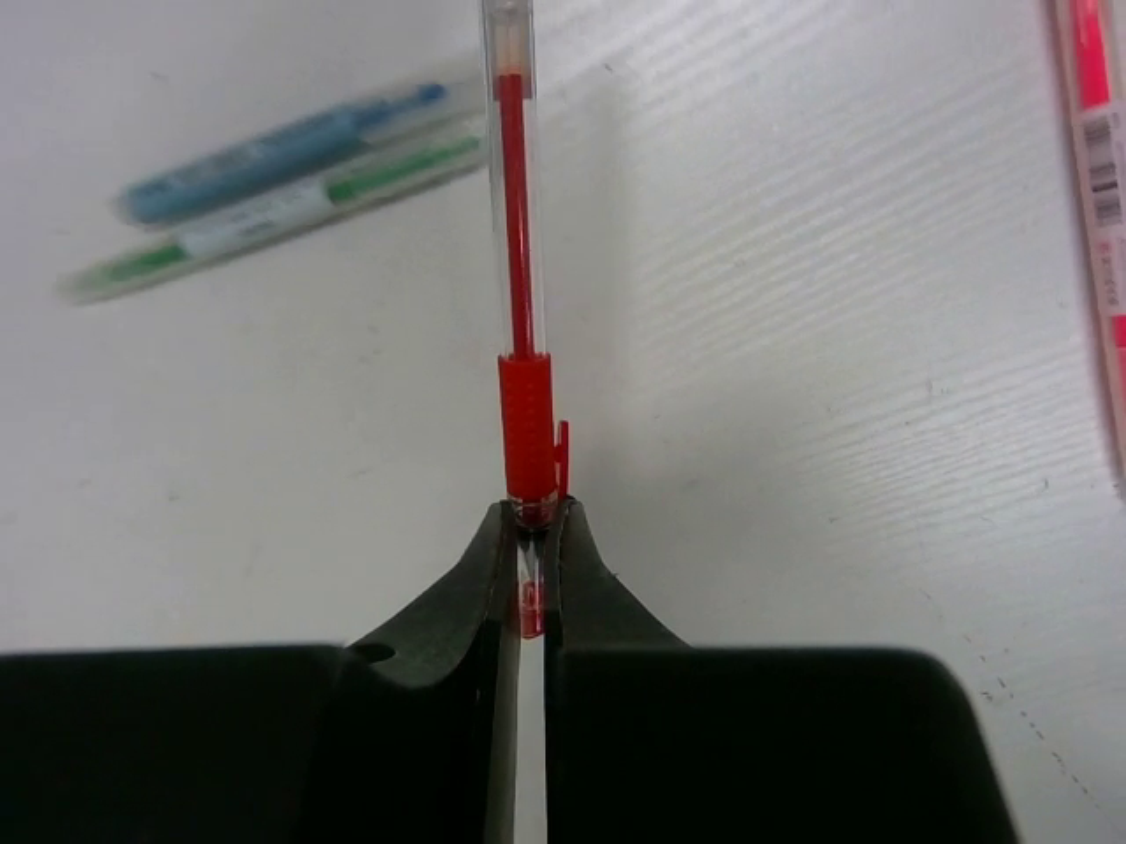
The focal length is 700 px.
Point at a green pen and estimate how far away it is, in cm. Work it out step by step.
Position in the image: (405, 167)
Edge pixels: (269, 193), (285, 236)
Span in the image = sqrt((285 - 269)^2 + (236 - 193)^2) = 46 px
True span ≈ 1.3 cm
Depth = focal length * true span / span in the image = 700 * 1.3 / 46 = 19.8 cm
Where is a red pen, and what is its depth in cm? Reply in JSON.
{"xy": [1088, 57], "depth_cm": 15.9}
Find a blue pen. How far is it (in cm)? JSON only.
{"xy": [335, 136], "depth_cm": 18.5}
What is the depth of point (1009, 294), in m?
0.175
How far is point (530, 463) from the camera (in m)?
0.134
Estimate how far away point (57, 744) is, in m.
0.031
